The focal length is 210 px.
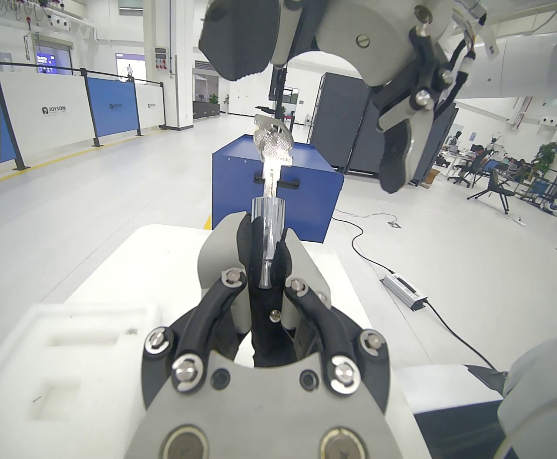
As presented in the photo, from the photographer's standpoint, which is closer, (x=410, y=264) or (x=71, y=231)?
(x=71, y=231)

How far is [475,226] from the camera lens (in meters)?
2.672

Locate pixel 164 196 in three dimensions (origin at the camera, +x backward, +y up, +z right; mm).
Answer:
(-2163, 384, -1068)

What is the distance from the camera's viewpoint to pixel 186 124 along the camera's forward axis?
5.847 metres

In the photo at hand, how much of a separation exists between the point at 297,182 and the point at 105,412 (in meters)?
0.617

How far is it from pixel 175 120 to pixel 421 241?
20.043 ft

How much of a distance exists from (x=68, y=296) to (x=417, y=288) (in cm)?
217.4

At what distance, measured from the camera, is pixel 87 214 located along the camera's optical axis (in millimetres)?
1685

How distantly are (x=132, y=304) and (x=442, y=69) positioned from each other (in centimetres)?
45.5

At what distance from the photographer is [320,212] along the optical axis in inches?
27.45

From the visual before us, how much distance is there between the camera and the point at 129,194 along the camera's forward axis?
2.093 meters

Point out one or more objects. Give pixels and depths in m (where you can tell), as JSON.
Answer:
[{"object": "key", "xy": [273, 145], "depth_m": 0.131}, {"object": "chrome-barrelled black cable lock", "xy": [270, 217]}]

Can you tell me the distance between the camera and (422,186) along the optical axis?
419.8 centimetres

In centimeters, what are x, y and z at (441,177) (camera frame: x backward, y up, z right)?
(-508.3, 141.8, 446.0)

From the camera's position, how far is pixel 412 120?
11.6 centimetres

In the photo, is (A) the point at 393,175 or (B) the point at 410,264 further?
(B) the point at 410,264

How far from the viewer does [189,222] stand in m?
1.822

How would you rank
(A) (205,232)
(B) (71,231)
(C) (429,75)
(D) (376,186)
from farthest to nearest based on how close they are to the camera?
(D) (376,186), (B) (71,231), (A) (205,232), (C) (429,75)
